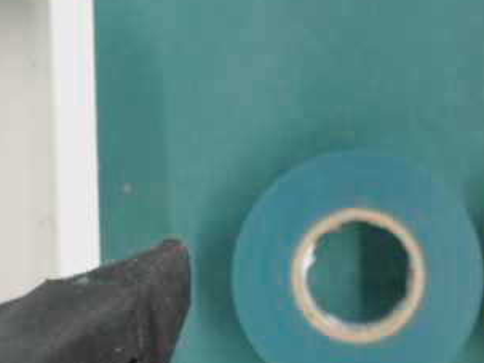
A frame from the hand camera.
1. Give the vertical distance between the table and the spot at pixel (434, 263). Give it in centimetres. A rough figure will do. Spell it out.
two centimetres
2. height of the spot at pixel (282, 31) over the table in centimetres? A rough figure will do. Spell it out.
zero centimetres
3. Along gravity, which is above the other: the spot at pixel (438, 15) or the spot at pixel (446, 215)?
the spot at pixel (446, 215)
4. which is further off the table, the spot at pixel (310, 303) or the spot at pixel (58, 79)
the spot at pixel (58, 79)
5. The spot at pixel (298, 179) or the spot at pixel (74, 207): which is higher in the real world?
the spot at pixel (74, 207)
